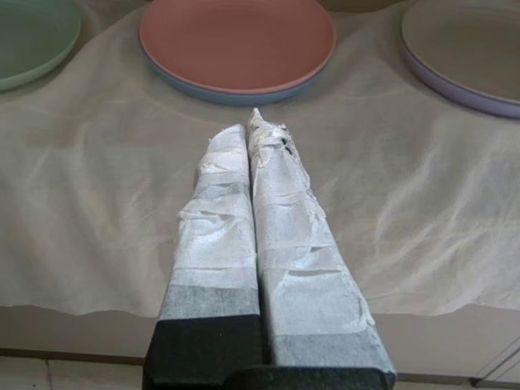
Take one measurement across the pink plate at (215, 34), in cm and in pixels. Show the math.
Real size ~ 19.2 cm
Opposite edges: (140, 34), (335, 34)
Size in the image = 335 - 140 = 195 px
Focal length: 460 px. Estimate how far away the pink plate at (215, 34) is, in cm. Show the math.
Distance from the camera = focal length * real size / size in the image = 460 * 19.2 / 195 = 45.3 cm
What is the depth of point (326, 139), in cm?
40.7
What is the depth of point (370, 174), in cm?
40.4
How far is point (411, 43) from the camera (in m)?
0.45
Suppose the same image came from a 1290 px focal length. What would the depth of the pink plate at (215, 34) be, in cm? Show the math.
Distance from the camera = focal length * real size / size in the image = 1290 * 19.2 / 195 = 127.0 cm
